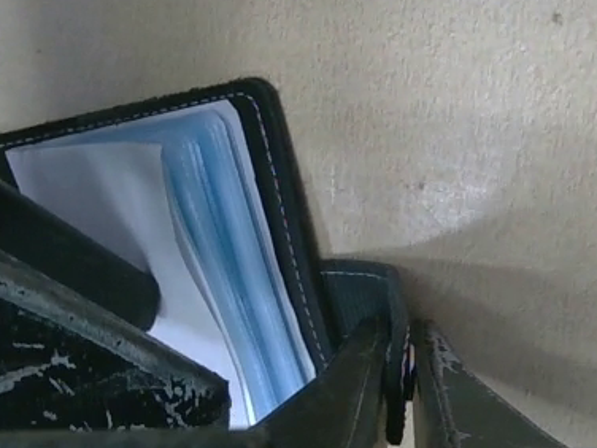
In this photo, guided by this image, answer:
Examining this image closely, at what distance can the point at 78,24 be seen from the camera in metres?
0.172

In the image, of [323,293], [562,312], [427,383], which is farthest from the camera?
[323,293]

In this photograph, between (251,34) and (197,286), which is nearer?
(251,34)

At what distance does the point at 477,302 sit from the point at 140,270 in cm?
8.3

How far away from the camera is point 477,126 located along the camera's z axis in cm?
12.7

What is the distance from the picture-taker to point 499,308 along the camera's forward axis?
0.138m

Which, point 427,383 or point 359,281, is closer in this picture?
point 427,383

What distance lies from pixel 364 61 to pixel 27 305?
0.241ft

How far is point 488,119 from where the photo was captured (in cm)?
12.6

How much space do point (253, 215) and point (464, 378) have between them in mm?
69

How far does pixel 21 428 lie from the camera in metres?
0.114

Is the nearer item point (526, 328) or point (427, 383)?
point (427, 383)

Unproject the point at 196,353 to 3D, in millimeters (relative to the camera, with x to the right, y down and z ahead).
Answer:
(-24, 32, 177)

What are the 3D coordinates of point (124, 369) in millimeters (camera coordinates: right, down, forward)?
(-28, 24, 119)

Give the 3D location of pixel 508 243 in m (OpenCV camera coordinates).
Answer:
(0.042, 0.004, 0.132)

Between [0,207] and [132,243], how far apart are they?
0.103ft

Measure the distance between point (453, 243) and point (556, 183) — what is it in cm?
2.5

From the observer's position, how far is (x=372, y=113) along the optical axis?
13.8 centimetres

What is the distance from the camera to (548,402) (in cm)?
13.9

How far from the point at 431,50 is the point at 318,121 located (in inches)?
1.17

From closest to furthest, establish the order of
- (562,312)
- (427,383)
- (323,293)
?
(427,383)
(562,312)
(323,293)

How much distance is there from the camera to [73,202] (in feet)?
0.607

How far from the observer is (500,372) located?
0.142 metres
